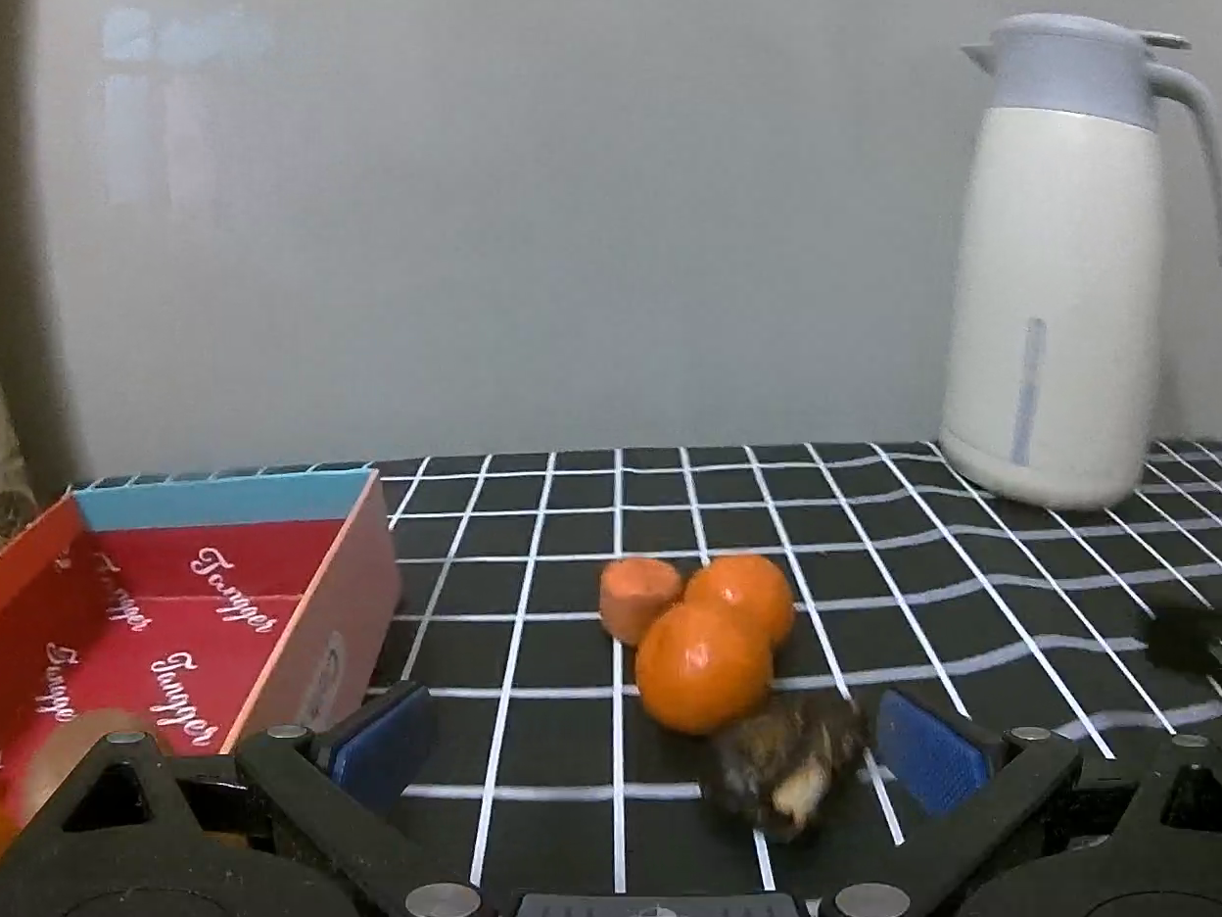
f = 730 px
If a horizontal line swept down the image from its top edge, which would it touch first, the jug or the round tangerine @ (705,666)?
the jug
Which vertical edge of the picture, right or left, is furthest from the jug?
left
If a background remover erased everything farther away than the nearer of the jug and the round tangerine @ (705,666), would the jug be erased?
yes
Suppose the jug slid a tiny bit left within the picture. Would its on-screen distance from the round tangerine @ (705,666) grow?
no
